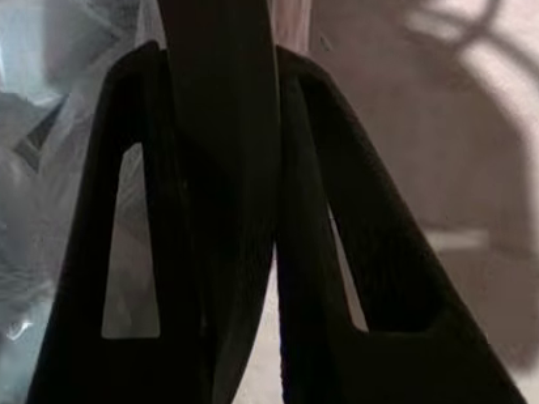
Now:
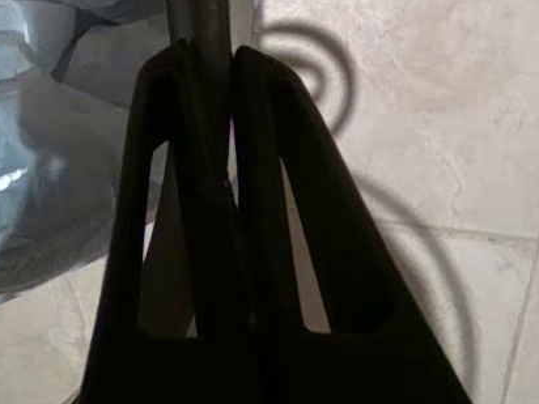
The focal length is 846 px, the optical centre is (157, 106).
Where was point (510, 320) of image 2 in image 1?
out of view
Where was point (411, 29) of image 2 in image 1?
out of view
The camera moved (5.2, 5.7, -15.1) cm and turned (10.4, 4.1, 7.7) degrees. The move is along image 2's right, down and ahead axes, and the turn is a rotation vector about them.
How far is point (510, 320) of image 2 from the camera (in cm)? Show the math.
Same point in image 1: out of view, so can't triangulate
Estimated depth ≈ 61.1 cm
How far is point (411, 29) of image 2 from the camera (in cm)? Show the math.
Same point in image 1: out of view, so can't triangulate
Estimated depth ≈ 56.9 cm
